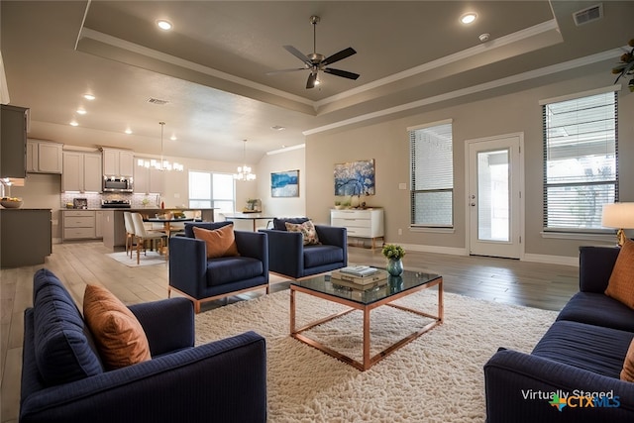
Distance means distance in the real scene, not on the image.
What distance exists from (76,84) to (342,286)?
5.58 m

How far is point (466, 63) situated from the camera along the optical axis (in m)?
4.68

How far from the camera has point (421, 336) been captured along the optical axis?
2.30 metres

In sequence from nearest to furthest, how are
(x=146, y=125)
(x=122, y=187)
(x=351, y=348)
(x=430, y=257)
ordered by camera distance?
1. (x=351, y=348)
2. (x=430, y=257)
3. (x=146, y=125)
4. (x=122, y=187)

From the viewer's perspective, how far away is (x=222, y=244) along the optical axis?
3.31 meters

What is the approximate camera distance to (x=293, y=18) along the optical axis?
3746 millimetres

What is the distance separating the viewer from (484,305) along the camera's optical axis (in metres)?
2.93

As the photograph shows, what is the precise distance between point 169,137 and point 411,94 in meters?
6.68

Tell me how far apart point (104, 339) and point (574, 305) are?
2.26m

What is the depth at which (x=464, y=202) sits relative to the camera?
5.87m

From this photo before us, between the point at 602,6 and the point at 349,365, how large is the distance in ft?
14.3

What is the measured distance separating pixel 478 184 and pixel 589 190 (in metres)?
1.53

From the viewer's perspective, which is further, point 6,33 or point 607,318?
point 6,33

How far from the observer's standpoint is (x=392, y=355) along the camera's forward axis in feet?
6.66

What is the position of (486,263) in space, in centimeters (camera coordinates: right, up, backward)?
(272, -83, -505)

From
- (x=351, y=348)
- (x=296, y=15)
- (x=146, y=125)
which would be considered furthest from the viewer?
(x=146, y=125)

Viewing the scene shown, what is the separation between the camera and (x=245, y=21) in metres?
3.80

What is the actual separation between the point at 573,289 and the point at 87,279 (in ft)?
19.3

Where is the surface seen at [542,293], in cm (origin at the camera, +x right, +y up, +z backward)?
(237, -87, -332)

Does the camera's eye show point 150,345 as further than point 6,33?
No

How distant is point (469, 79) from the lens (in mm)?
5016

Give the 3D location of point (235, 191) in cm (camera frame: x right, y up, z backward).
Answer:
(-301, 73, -1162)

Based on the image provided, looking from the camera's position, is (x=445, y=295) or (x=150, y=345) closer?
(x=150, y=345)
